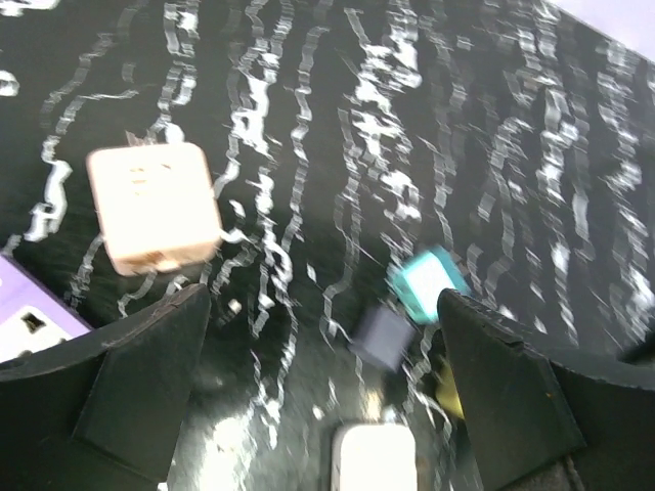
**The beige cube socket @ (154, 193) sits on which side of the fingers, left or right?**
Left, I think.

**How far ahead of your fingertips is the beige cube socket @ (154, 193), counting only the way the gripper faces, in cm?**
The beige cube socket @ (154, 193) is 7.2 cm ahead.

